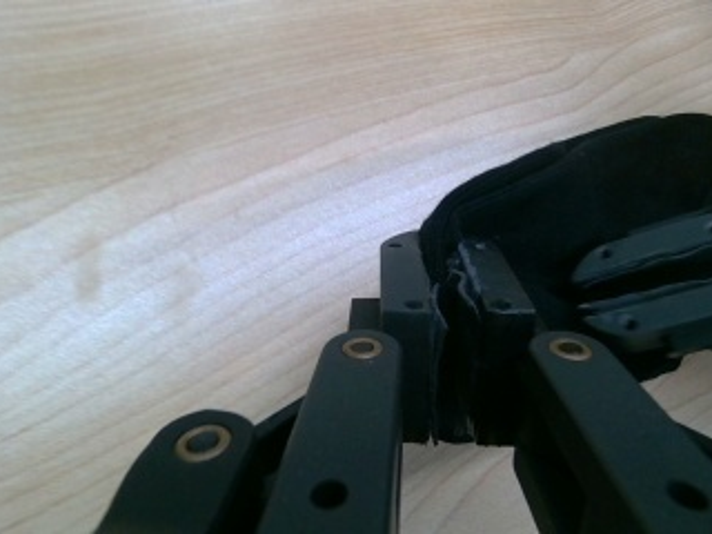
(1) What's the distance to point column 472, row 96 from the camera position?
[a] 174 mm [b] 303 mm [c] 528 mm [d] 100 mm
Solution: a
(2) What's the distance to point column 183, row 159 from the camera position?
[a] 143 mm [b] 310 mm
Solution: a
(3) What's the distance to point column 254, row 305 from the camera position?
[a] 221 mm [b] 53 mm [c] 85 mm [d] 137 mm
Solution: d
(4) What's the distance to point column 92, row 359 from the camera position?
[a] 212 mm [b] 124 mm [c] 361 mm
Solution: b
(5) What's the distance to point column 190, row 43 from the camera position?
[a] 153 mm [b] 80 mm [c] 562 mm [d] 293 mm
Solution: a
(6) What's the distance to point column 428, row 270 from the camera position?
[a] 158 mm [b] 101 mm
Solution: b
